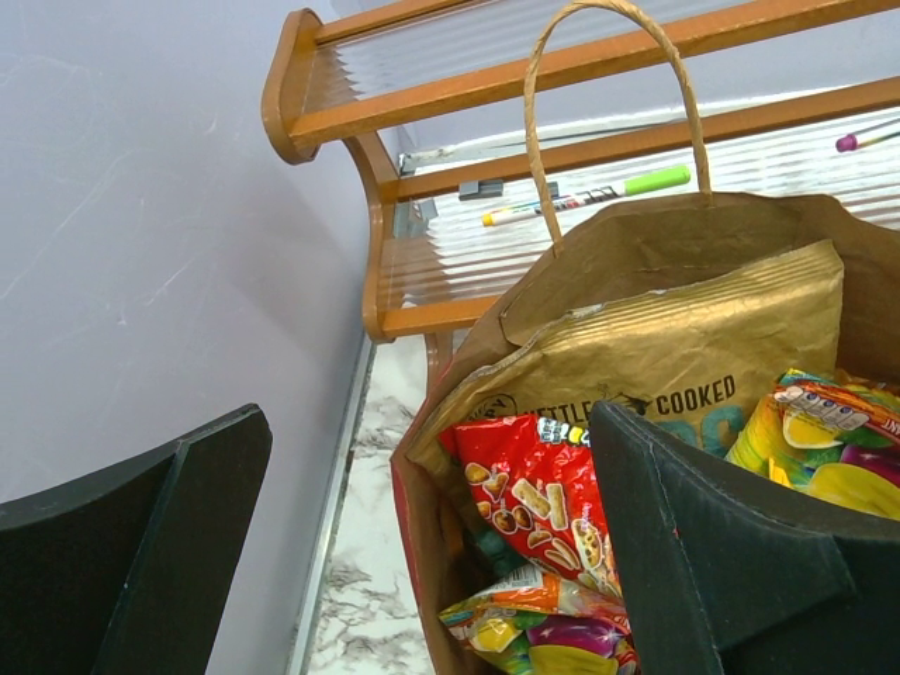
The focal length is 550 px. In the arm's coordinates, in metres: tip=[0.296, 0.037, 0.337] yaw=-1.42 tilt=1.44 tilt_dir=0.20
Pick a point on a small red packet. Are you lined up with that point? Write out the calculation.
Small red packet: at (529, 463)
Where the gripper would land if lowered vertically: (516, 522)
Error right in the picture ≈ 0.010 m
Error up in the picture ≈ 0.023 m
Picture right, in the arm's axes = (cos(yaw), sin(yaw)) = (cos(-1.42), sin(-1.42)) = (0.150, -0.989)
Picture up, in the arm's axes = (-sin(yaw), cos(yaw)) = (0.989, 0.150)
Move = error right * picture right + error up * picture up = 0.010 * (0.150, -0.989) + 0.023 * (0.989, 0.150) = (0.024, -0.006) m
New position = tip + move = (0.296, 0.037) + (0.024, -0.006) = (0.320, 0.031) m
Distance to move = sqrt(0.024^2 + (-0.006)^2) = 0.025 m
Lined up (within 0.02 m)? 0.025 >= 0.02, so no
